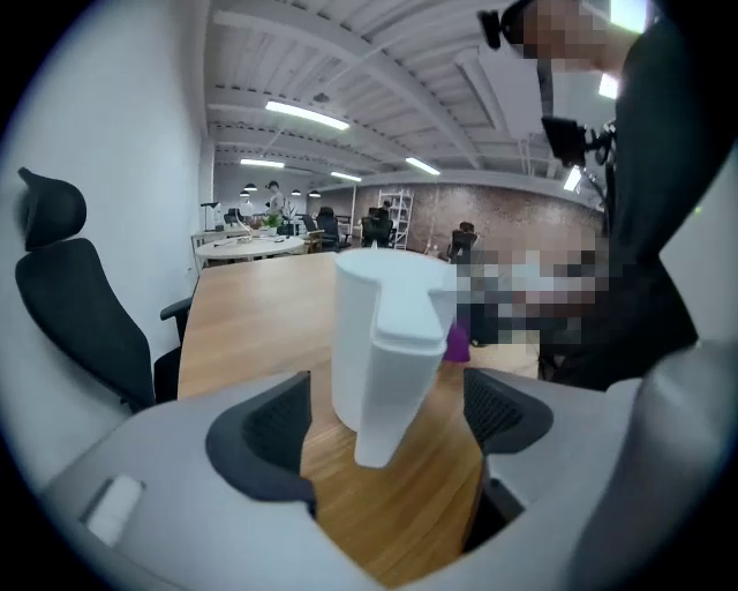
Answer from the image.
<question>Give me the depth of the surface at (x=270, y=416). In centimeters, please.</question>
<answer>approx. 5.2cm</answer>
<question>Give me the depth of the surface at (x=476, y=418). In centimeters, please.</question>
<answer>approx. 6.6cm</answer>
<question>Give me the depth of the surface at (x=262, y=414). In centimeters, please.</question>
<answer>approx. 4.9cm</answer>
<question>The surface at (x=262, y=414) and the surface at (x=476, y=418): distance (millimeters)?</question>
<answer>approx. 94mm</answer>
